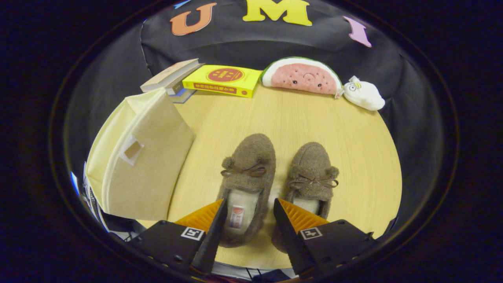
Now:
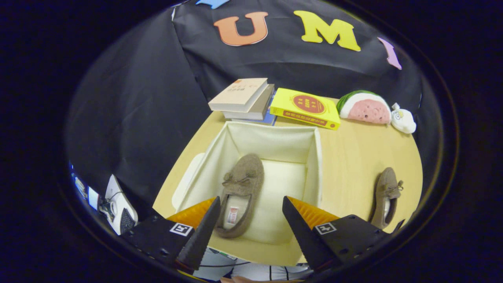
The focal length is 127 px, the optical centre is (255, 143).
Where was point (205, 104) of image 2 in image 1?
hidden
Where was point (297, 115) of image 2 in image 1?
[205, 86]
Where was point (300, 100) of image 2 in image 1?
[217, 72]
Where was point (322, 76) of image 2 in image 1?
[262, 51]
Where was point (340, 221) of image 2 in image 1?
on the gripper
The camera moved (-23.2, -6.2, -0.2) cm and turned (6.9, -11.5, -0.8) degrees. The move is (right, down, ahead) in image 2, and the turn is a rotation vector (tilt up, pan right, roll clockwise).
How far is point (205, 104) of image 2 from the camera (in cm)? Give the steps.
Match in image 1: hidden, so can't triangulate
Depth by eye: about 88.2 cm
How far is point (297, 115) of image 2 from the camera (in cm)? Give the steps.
Match in image 1: (205, 86)
Lens distortion: too large to triangulate
Depth by eye: about 40.9 cm
